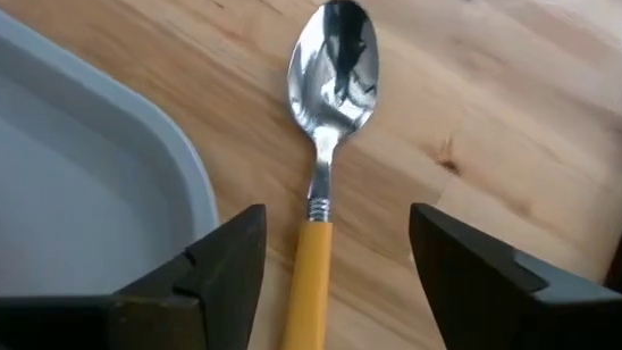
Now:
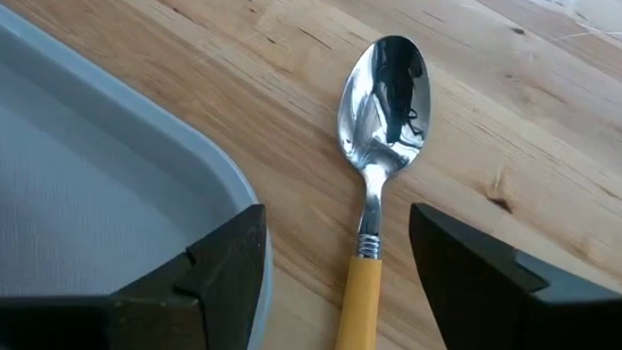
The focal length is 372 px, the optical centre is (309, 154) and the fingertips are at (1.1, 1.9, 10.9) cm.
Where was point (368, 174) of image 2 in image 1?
[318, 138]
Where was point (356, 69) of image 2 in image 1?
[306, 33]
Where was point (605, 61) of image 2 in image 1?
[548, 29]
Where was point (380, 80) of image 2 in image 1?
[330, 43]
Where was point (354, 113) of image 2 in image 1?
[303, 77]
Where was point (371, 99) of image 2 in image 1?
[320, 63]
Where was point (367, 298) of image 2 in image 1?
[318, 263]
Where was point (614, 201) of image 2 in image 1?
[556, 161]
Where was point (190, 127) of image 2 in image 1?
[141, 97]
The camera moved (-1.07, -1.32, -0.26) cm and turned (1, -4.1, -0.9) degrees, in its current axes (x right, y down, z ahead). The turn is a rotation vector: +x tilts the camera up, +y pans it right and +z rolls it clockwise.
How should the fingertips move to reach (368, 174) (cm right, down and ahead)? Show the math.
Same point in image 1: (318, 138)
Lens distortion: small
Corrected for the turn = (318, 138) rotated by (-1, 4.1, 0.9) degrees = (345, 145)
Disparity in y = 145 - 174 = -29 px
Pixels from centre = 145 - 154 = -9 px
Depth = (focal length × move down - pixels from centre × move ahead) / disparity = (372 × (-1.32) - (-9) × (-0.26)) / (-29) = (-491.04 - 2.34) / (-29) = -493.38 / (-29) = 17.0 cm
Right of the camera = (x - centre x) × depth / focal length = (368 - 309) × 17.0 / 372 = 2.7 cm
Down from the camera = (y - centre y) × depth / focal length = (174 - 154) × 17.0 / 372 = 0.9 cm
From the fingertips = (right, down, depth) - fingertips = (2.7, 0.9, 17.0) - (1.1, 1.9, 10.9) = (1.6, -1.0, 6.1) cm
Between the fingers? no
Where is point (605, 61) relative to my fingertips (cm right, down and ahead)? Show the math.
Same point in image 1: (548, 29)
Lens distortion: small
Corrected for the turn = (548, 29) rotated by (-1, 4.1, 0.9) degrees = (588, 34)
Disparity in y = 34 - 61 = -27 px
Pixels from centre = 34 - 154 = -120 px
Depth = (focal length × move down - pixels from centre × move ahead) / disparity = (372 × (-1.32) - (-120) × (-0.26)) / (-27) = (-491.04 - 31.2) / (-27) = -522.24 / (-27) = 19.3 cm
Right of the camera ≈ 15.6 cm
Down from the camera ≈ -4.9 cm
From the fingertips = (right, down, depth) - fingertips = (15.6, -4.9, 19.3) - (1.1, 1.9, 10.9) = (14.5, -6.8, 8.4) cm
Between the fingers? no
